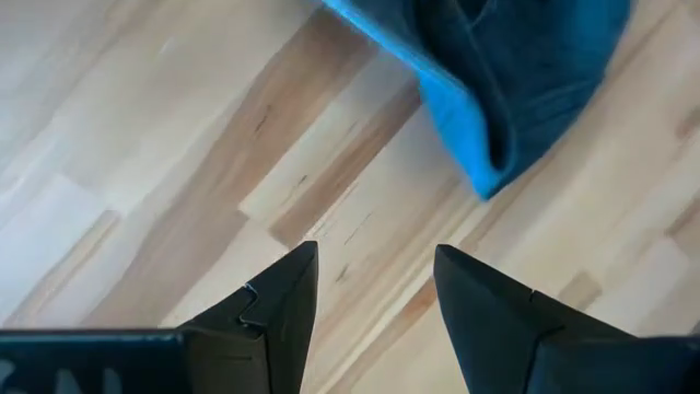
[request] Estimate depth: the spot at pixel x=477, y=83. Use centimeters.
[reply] 21.3 cm
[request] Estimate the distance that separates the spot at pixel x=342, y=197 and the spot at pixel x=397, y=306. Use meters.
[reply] 0.088 m
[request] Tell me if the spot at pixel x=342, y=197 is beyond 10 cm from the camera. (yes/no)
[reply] yes
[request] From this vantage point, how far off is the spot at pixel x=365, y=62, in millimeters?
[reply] 220 mm
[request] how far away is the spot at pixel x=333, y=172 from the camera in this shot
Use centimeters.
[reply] 22.6 cm
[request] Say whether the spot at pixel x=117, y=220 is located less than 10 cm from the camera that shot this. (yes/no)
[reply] no
